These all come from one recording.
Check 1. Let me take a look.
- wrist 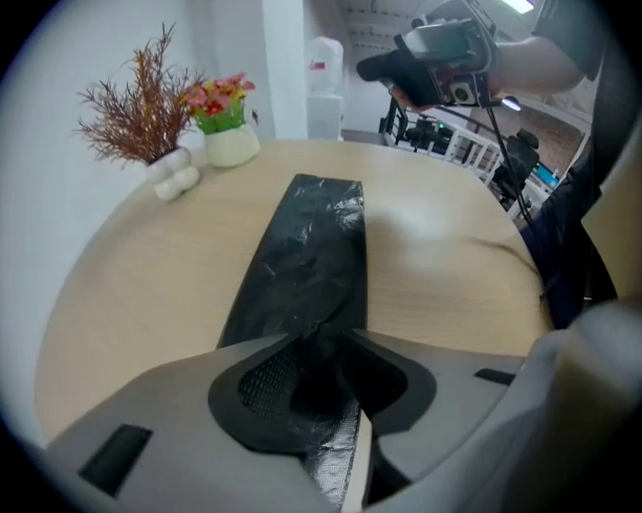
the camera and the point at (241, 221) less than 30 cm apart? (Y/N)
Y
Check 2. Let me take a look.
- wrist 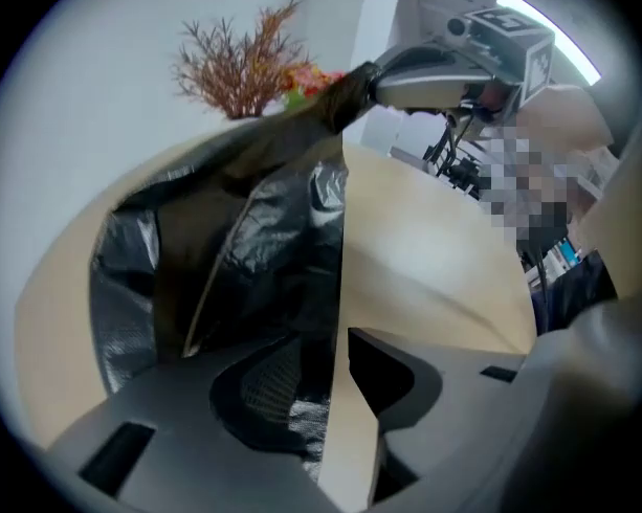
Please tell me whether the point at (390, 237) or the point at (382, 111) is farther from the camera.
Of the point at (390, 237) and the point at (382, 111), the one farther from the camera is the point at (382, 111).
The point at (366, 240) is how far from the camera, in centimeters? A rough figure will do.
From the lens, the point at (366, 240) is about 20 cm away.
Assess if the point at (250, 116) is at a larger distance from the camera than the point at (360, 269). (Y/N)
Y
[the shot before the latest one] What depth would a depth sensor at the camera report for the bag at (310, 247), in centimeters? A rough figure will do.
Looking through the camera, the bag at (310, 247) is about 15 cm away.
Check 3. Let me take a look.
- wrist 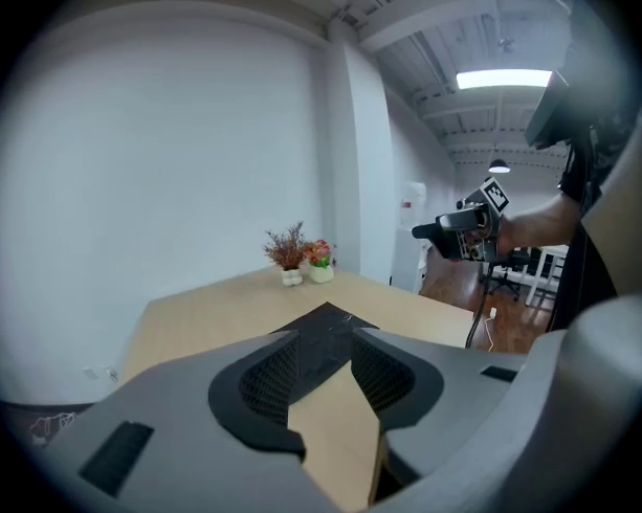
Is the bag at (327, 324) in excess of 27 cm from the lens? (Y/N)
Y
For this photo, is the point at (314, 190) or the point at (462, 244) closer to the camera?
Of the point at (314, 190) and the point at (462, 244), the lower depth value goes to the point at (462, 244).
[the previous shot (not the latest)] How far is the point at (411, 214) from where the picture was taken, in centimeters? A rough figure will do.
The depth of the point at (411, 214) is 25 cm.
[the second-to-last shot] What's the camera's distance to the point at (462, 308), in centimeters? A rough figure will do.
The camera is separated from the point at (462, 308) by 16 cm.
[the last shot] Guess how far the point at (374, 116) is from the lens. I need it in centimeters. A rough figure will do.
In camera coordinates, the point at (374, 116) has a depth of 98 cm.
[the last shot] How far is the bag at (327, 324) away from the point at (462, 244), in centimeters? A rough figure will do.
The straight-line distance between the bag at (327, 324) and the point at (462, 244) is 42 cm.
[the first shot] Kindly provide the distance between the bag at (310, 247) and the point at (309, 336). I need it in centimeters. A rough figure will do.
The vector from the bag at (310, 247) to the point at (309, 336) has a length of 8 cm.
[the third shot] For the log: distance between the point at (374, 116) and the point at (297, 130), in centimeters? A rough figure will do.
The vector from the point at (374, 116) to the point at (297, 130) has a length of 65 cm.
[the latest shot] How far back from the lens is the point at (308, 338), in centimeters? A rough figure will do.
The distance from the camera to the point at (308, 338) is 42 cm.
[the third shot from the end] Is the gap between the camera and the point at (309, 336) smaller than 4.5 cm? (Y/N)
N
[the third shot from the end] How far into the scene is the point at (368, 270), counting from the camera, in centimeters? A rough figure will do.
Measured from the camera, the point at (368, 270) is 15 cm away.
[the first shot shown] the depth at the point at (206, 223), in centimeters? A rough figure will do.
The distance from the camera to the point at (206, 223) is 19 cm.
